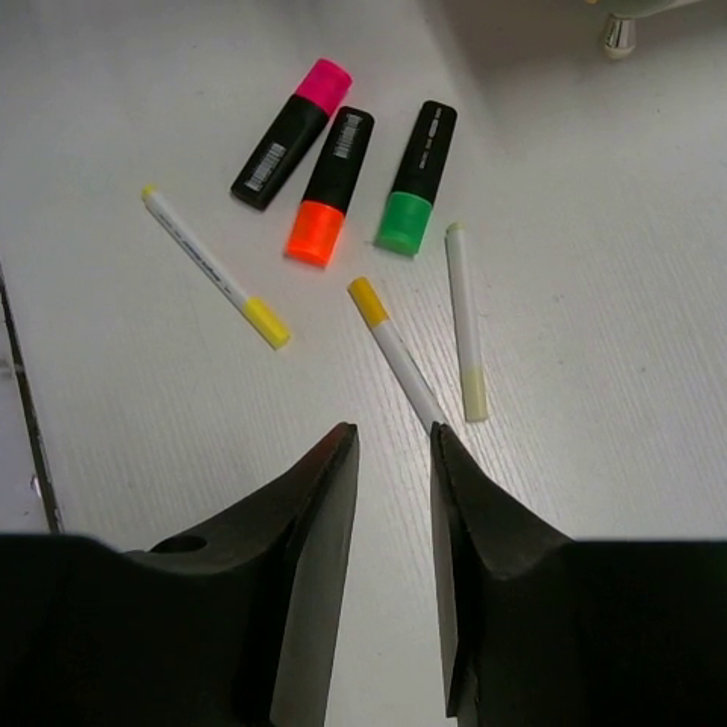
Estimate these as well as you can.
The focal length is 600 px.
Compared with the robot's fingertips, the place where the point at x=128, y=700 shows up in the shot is lower.
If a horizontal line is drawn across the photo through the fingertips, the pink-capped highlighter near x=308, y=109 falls above it.
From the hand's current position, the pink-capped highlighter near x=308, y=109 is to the left.
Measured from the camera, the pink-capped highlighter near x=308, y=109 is 36.1cm away.
